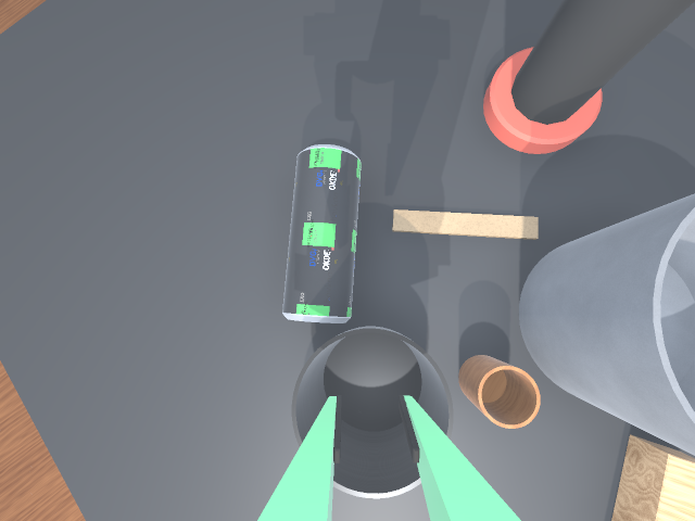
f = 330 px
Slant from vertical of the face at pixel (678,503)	90°
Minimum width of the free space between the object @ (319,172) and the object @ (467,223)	3.4 cm
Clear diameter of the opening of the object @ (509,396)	3.4 cm
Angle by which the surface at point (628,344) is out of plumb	1°
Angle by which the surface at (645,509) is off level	90°
